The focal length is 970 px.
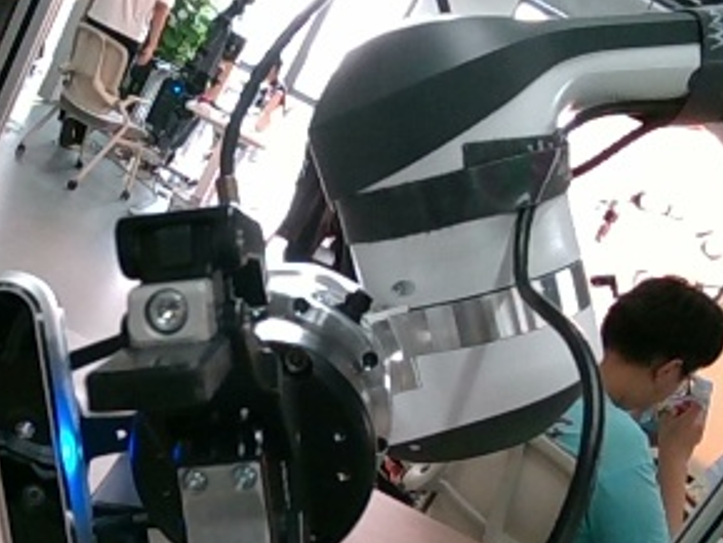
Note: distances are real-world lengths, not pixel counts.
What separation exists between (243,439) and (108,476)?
0.229ft

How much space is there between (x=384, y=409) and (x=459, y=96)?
129mm

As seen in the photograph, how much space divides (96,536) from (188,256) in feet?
0.342

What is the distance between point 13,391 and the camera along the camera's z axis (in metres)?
0.285

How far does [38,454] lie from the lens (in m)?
0.285

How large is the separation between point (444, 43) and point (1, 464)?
24.5 centimetres

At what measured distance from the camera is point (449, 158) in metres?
0.405

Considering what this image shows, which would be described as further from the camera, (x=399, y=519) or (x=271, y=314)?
(x=399, y=519)

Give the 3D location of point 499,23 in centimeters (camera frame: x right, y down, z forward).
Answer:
(5.5, -10.2, 42.2)

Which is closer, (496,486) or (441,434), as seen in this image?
(441,434)

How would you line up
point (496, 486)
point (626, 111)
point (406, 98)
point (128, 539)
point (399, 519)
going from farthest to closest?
point (496, 486)
point (399, 519)
point (626, 111)
point (406, 98)
point (128, 539)

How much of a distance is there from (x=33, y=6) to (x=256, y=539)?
3.933ft

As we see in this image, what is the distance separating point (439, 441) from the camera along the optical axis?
0.407 metres

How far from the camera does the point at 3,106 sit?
4.563ft

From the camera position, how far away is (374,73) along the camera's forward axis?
0.414 metres

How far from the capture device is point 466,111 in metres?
0.406

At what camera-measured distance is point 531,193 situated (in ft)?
1.323

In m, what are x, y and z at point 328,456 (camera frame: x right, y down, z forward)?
(-0.012, 0.065, 0.339)

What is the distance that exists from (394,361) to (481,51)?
0.130 m

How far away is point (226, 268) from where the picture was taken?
291mm

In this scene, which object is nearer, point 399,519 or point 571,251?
point 571,251

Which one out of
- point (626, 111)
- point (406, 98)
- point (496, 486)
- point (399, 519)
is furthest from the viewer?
point (496, 486)

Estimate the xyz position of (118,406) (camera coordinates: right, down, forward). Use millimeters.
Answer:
(-67, 37, 262)
